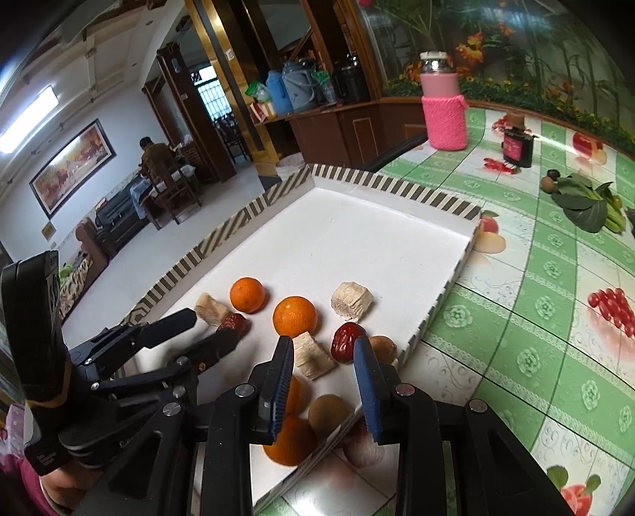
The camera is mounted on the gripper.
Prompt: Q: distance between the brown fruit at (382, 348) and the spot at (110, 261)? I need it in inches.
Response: 178.2 in

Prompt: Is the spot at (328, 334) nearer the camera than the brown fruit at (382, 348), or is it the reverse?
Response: the brown fruit at (382, 348)

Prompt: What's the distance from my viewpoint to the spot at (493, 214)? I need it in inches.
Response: 8.5 in

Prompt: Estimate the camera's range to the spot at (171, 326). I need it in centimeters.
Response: 17.4 cm

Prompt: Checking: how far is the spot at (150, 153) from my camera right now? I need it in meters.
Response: 2.055 m

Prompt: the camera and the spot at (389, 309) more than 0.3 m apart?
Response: nope

